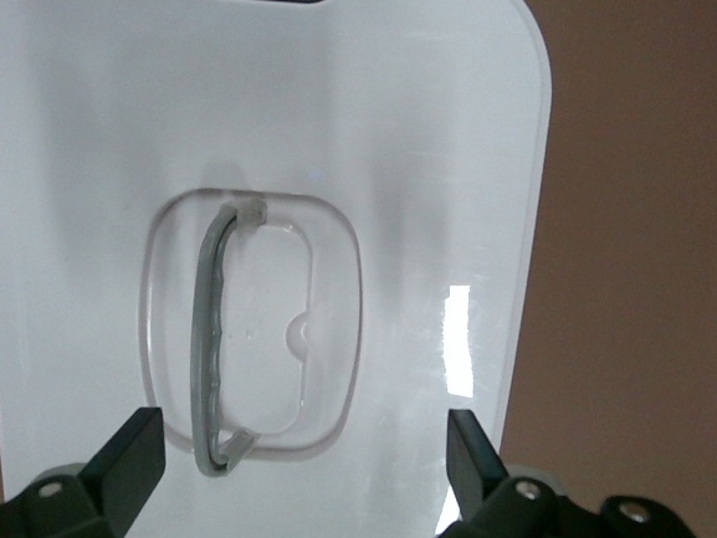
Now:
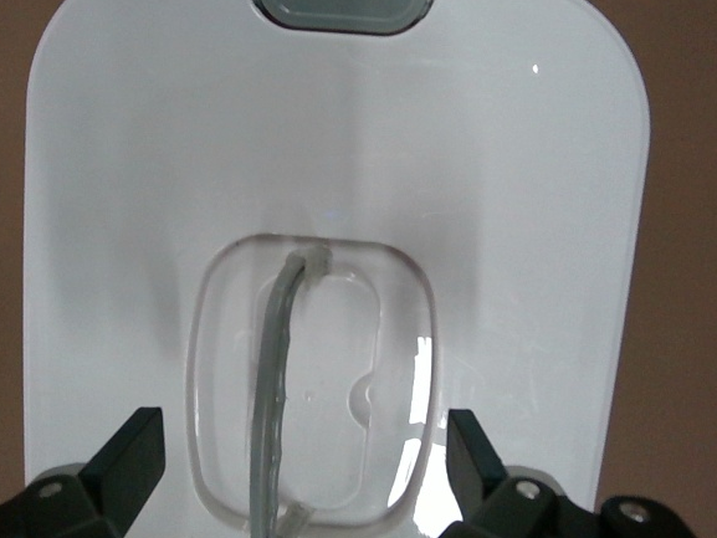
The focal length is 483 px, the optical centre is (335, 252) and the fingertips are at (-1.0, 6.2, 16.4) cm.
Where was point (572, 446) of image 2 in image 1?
[482, 374]
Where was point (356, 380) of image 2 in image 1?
[291, 320]
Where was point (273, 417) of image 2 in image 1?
[211, 349]
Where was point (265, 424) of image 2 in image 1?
[201, 358]
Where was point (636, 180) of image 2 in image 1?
[537, 140]
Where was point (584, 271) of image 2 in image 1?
[491, 221]
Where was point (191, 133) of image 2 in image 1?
[132, 95]
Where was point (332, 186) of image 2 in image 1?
[264, 145]
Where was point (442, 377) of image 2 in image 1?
[369, 317]
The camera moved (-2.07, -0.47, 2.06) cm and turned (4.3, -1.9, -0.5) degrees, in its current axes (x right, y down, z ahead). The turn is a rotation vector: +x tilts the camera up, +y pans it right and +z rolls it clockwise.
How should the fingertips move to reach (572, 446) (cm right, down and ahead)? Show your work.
In image 1: (482, 374)
Lens distortion: small
Corrected for the turn = (482, 374) rotated by (-4.3, 1.9, 0.5) degrees = (502, 416)
Shift in x = 502 − 572 = -70 px
Pixels from centre = 502 − 335 = 167 px
Depth = (focal length × move right − pixels from centre × move ahead) / shift = (483 × (-2.07) − 167 × 2.06) / (-70) = (-999.81 − 344.02) / (-70) = -1343.83 / (-70) = 19.2 cm
Right of the camera ≈ 9.5 cm
Down from the camera ≈ 7.8 cm
From the fingertips = (right, down, depth) − fingertips = (9.5, 7.8, 19.2) − (-1.0, 6.2, 16.4) = (10.5, 1.6, 2.8) cm
If I closed now, would that point be between the fingertips? no
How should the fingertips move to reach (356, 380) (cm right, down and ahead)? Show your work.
In image 1: (291, 320)
Lens distortion: small
Corrected for the turn = (291, 320) rotated by (-4.3, 1.9, 0.5) degrees = (306, 357)
Shift in x = 306 − 356 = -50 px
Pixels from centre = 306 − 335 = -29 px
Depth = (focal length × move right − pixels from centre × move ahead) / shift = (483 × (-2.07) − (-29) × 2.06) / (-50) = (-999.81 − (-59.74)) / (-50) = -940.07 / (-50) = 18.8 cm
Right of the camera = (x − centre x) × depth / focal length = (356 − 335) × 18.8 / 483 = 0.8 cm
Down from the camera = (y − centre y) × depth / focal length = (380 − 252) × 18.8 / 483 = 5.0 cm
From the fingertips = (right, down, depth) − fingertips = (0.8, 5.0, 18.8) − (-1.0, 6.2, 16.4) = (1.8, -1.2, 2.4) cm
If I closed now, would that point be between the fingertips? no
